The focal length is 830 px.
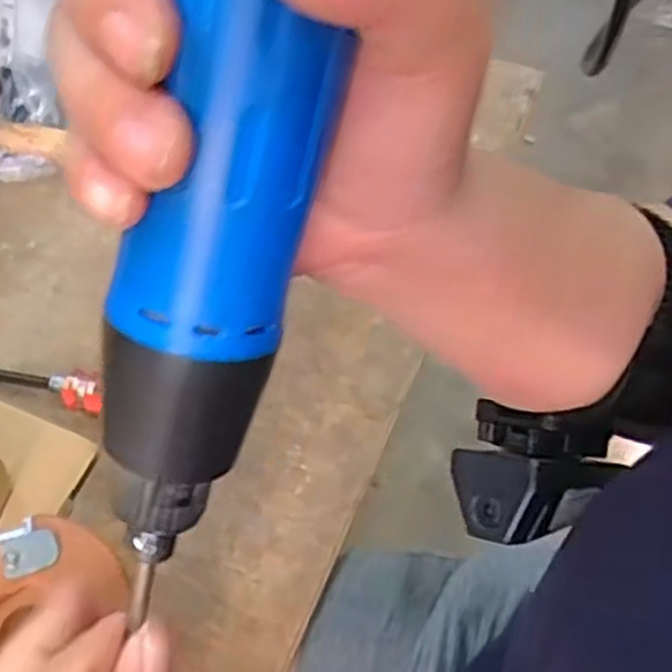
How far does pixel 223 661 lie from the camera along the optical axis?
36.8 centimetres

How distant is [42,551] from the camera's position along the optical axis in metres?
0.287

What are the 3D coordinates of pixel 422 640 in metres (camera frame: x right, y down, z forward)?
(0.040, 0.149, 0.424)

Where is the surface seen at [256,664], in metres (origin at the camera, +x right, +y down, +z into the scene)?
(-0.037, 0.144, 0.369)

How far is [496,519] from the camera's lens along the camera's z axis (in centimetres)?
28.9

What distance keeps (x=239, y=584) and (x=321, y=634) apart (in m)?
0.068

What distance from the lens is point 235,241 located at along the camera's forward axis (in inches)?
6.03

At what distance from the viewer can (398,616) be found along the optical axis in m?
0.437

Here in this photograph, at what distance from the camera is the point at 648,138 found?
1557mm

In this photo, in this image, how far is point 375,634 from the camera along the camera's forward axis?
430 millimetres

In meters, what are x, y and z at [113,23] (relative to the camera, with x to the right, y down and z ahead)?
(-0.038, -0.054, 0.136)

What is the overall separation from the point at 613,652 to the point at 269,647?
0.200m

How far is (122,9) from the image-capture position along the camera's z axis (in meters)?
0.134

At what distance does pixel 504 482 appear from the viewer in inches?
11.39
